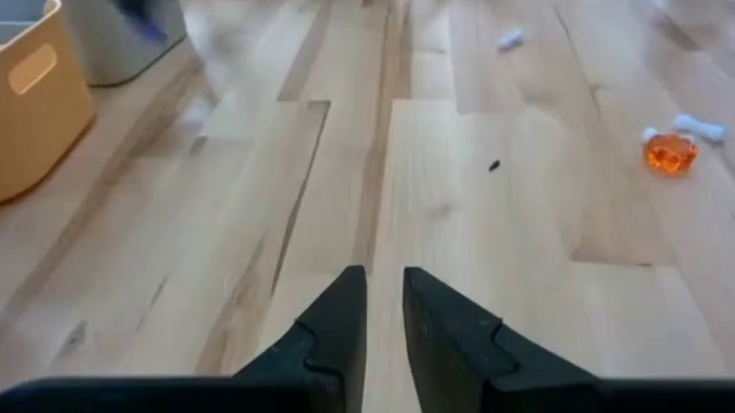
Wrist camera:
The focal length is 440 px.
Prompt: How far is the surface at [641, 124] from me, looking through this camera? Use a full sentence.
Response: From the lens, the surface at [641, 124] is about 27.0 centimetres away.

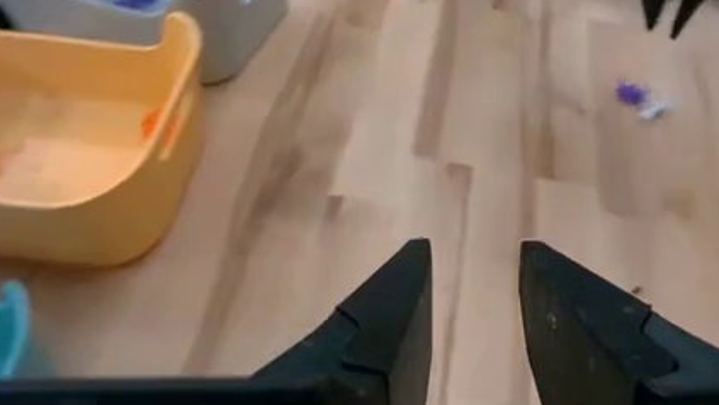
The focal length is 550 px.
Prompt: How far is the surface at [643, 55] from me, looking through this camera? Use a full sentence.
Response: From the lens, the surface at [643, 55] is about 43.9 centimetres away.

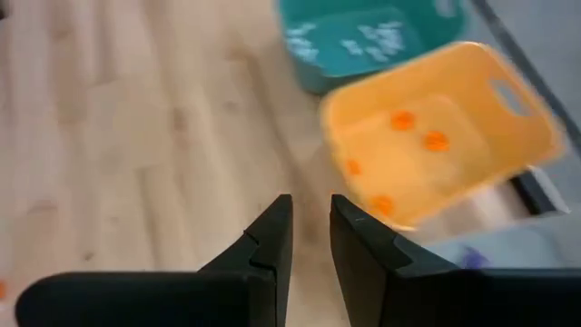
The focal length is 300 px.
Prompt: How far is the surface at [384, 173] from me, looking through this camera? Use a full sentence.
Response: From the lens, the surface at [384, 173] is about 33.5 centimetres away.

